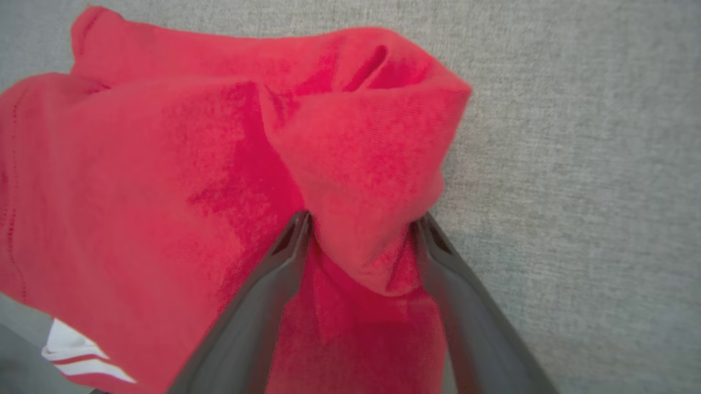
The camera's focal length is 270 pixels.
Operator: what's the real distance the garment seen at (164, 164) to the point at (402, 313)
Round it.
Robot: 10cm
Operator: Depth comparison between the garment seen at (164, 164) and the point at (55, 37): which is farther?
Robot: the point at (55, 37)
Operator: From the viewpoint of this shot, is the point at (290, 241) under 18cm away?
Robot: yes
Operator: Please tell me the depth of the point at (246, 339) as seen from the camera. Round it.
Robot: 6cm
Operator: What's the straight distance from the point at (90, 40) over to the point at (246, 339)? Round it.
Robot: 17cm
Operator: Which is closest to the camera between the point at (90, 40) and the point at (498, 135)?
Robot: the point at (498, 135)
Operator: what depth is the point at (402, 313) at
Round it.
Robot: 9cm
Operator: Tell me the distance from the camera to the point at (408, 305). Round it.
Robot: 9cm
